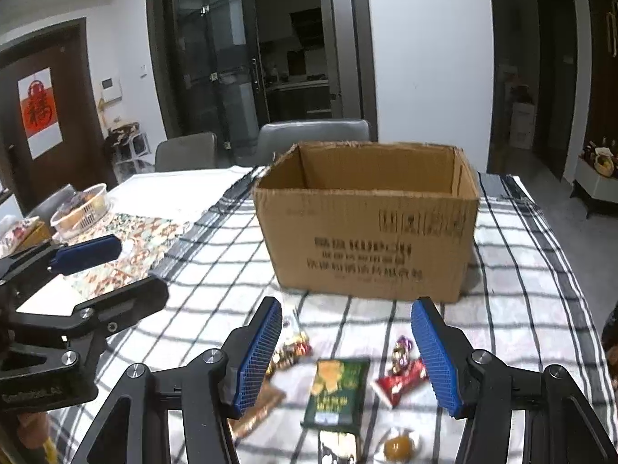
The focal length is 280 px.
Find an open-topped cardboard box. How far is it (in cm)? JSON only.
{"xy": [370, 232], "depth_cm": 27.6}
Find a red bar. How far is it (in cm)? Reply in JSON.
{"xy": [401, 384], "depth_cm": 22.7}
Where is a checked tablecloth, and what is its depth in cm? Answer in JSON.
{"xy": [515, 300], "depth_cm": 30.6}
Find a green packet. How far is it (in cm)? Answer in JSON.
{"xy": [338, 390], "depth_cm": 22.3}
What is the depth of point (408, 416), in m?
0.211
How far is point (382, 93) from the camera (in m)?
1.287
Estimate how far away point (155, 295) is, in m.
0.111
